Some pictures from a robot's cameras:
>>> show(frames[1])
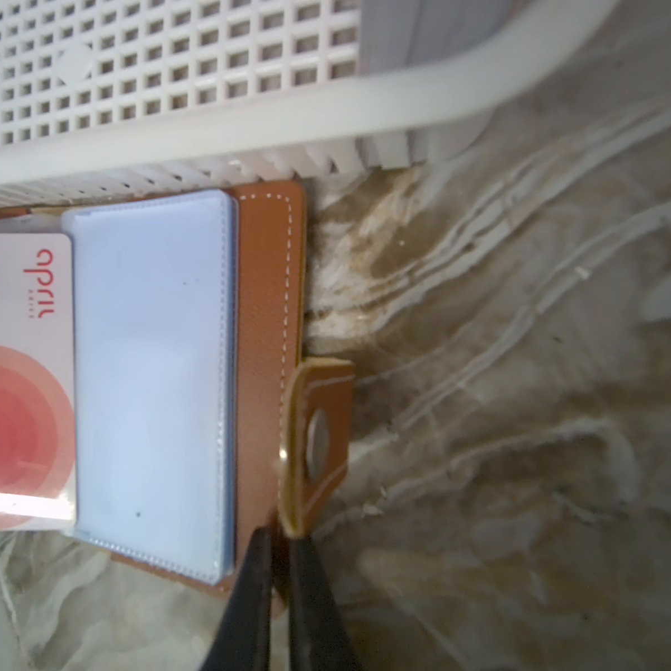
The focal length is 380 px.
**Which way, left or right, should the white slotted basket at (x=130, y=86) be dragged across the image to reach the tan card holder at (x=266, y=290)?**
Right

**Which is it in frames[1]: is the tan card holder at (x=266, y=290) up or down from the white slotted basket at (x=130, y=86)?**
Down

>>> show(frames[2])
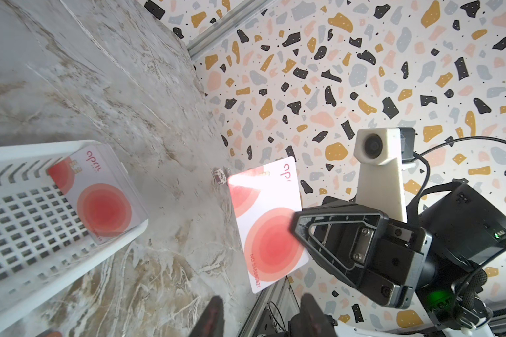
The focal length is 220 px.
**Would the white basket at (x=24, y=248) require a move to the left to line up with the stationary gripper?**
No

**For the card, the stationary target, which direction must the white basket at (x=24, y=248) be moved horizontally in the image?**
Right

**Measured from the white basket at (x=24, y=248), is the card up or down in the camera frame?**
Up

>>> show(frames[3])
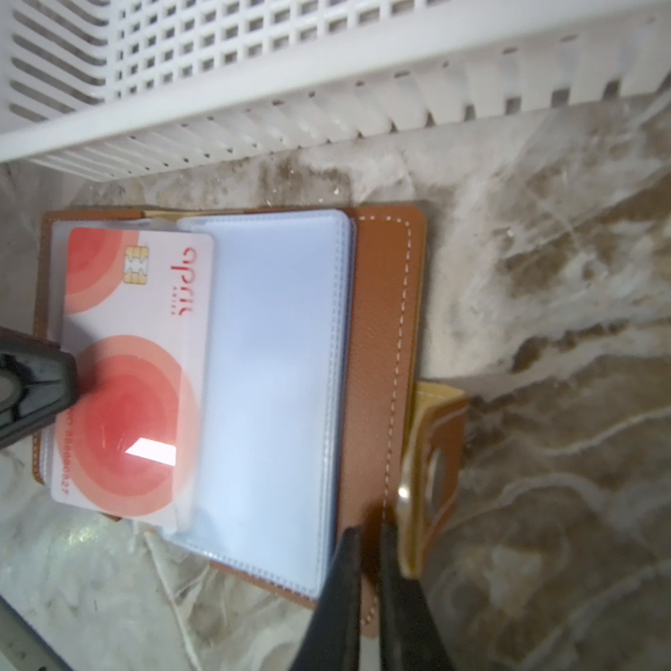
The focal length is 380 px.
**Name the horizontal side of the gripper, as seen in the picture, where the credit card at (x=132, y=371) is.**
Left

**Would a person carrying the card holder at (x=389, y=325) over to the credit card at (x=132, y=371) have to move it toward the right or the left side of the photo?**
Left

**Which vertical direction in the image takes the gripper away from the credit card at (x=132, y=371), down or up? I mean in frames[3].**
Down

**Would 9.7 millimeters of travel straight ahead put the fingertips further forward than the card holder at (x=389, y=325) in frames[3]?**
No

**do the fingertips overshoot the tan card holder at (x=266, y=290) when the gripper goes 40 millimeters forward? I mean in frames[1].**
Yes

